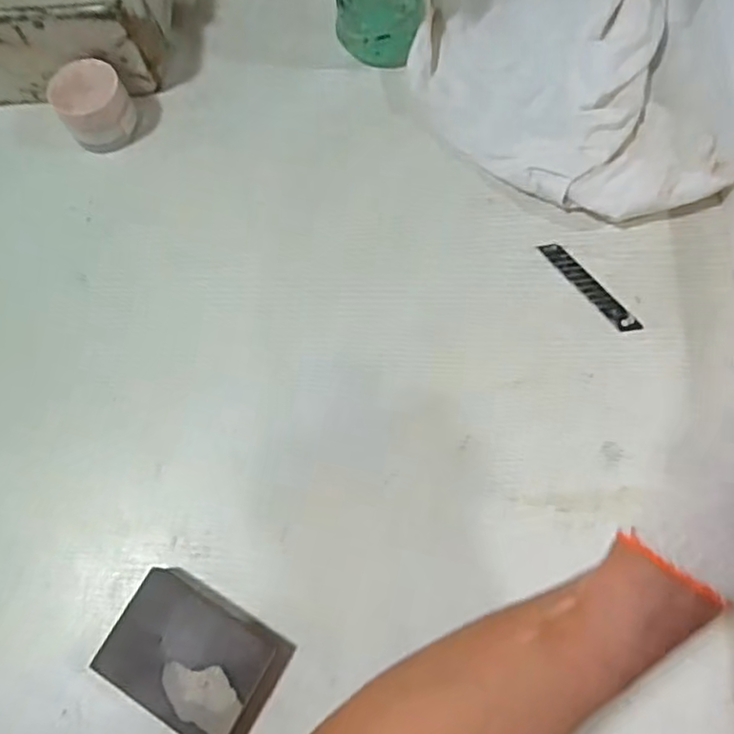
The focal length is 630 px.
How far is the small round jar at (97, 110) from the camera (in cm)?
56.7
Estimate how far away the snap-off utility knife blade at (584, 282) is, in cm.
50.1
